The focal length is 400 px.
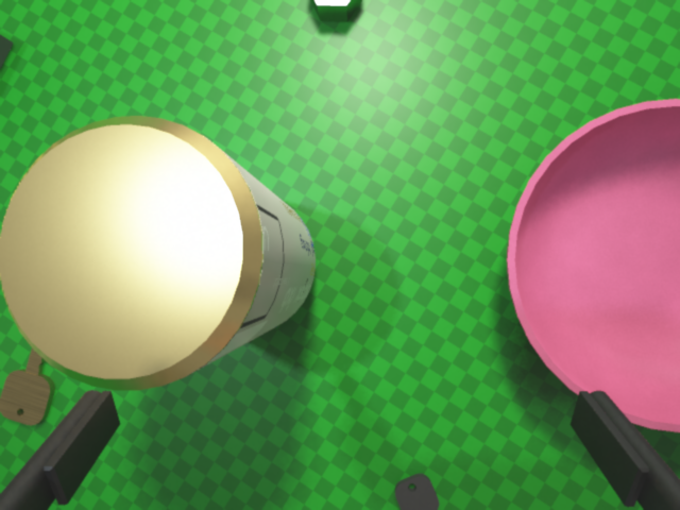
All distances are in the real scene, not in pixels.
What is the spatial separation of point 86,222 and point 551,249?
194 millimetres

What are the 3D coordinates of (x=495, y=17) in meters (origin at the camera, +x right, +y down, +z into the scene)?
(0.081, -0.124, 0.210)

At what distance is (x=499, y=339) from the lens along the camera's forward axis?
0.662ft

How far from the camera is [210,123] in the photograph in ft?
0.718

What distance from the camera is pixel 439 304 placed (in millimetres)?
205

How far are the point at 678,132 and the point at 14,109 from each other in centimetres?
33.9

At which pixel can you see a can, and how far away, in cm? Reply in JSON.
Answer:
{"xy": [147, 254], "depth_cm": 10.3}

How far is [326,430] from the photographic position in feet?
0.677

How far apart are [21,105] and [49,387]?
0.158 metres

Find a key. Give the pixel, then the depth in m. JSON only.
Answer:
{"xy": [28, 393], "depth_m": 0.216}

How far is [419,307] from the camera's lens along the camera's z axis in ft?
0.675

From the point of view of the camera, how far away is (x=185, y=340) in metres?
0.101

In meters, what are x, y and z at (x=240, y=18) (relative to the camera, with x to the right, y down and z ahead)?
(-0.054, -0.130, 0.220)

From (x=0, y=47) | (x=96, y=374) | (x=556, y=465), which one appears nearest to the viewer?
(x=96, y=374)

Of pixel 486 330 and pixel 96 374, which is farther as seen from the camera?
pixel 486 330

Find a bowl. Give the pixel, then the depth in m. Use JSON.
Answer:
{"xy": [607, 260], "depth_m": 0.196}

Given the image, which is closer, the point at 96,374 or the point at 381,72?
the point at 96,374

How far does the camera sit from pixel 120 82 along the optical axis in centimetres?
22.4

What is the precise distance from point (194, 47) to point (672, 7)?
0.249 metres

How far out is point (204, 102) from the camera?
0.721ft
